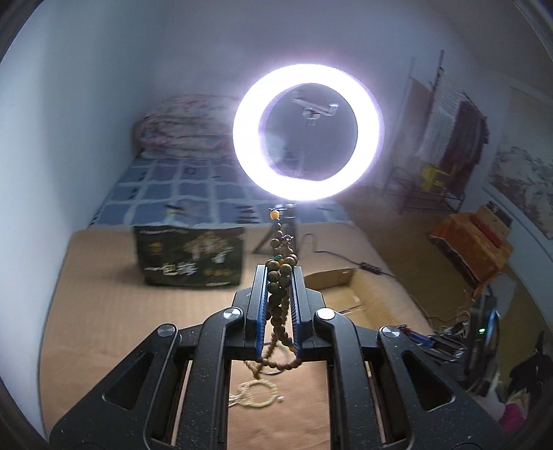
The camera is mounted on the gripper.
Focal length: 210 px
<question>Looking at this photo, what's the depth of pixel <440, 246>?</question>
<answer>The distance between the lens and pixel <440, 246> is 140.5 centimeters.</answer>
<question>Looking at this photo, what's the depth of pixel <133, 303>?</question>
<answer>The distance between the lens and pixel <133, 303> is 35.4 centimeters.</answer>
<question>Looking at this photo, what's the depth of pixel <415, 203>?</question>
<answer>The distance between the lens and pixel <415, 203> is 212.2 centimeters.</answer>
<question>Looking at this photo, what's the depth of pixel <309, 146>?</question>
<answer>The distance between the lens and pixel <309, 146> is 36.4 centimeters.</answer>
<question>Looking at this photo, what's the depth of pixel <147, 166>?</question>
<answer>The distance between the lens and pixel <147, 166> is 88.7 centimeters.</answer>
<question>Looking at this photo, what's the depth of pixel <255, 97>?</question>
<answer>The distance between the lens and pixel <255, 97> is 29.6 centimeters.</answer>
